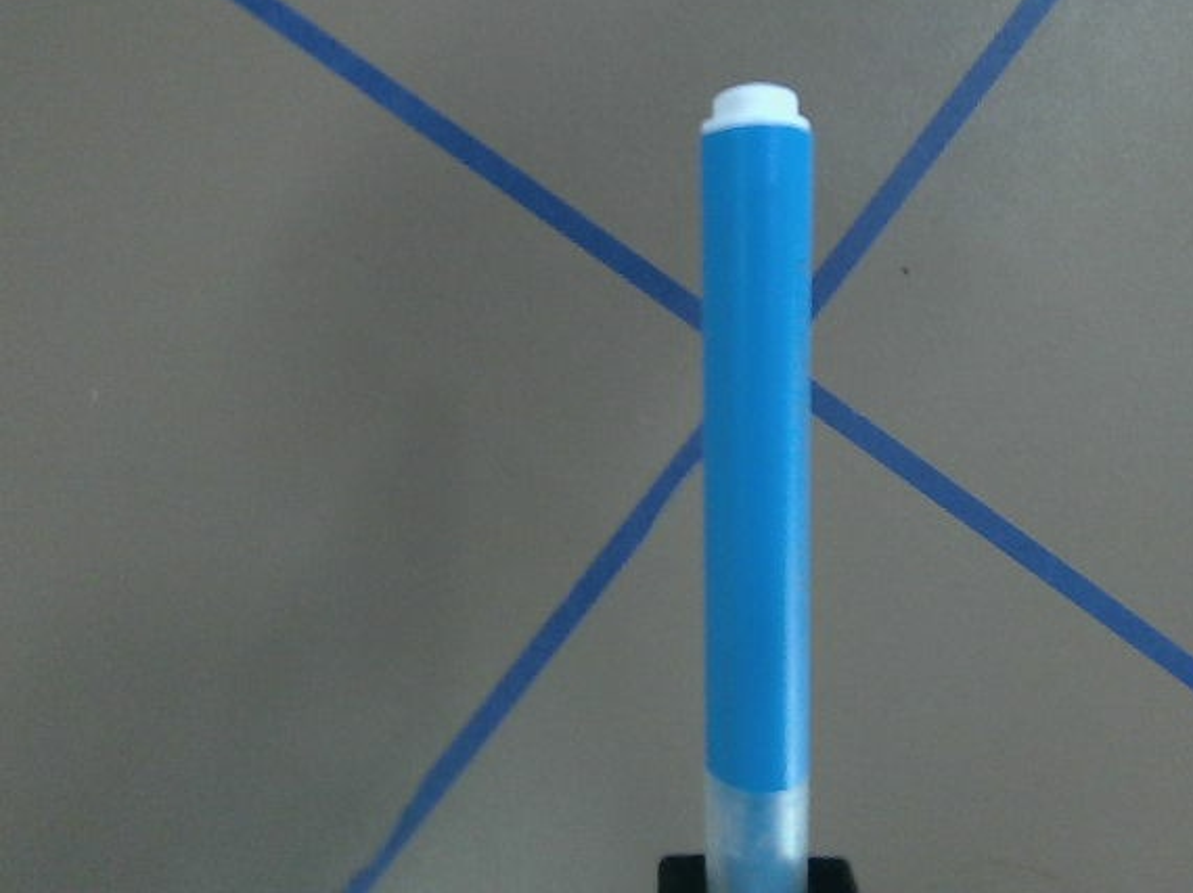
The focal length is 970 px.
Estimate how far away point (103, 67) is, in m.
0.343
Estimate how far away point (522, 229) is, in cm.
35.0
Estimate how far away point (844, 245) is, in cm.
35.4
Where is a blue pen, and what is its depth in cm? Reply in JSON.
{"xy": [756, 134], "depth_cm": 12.8}
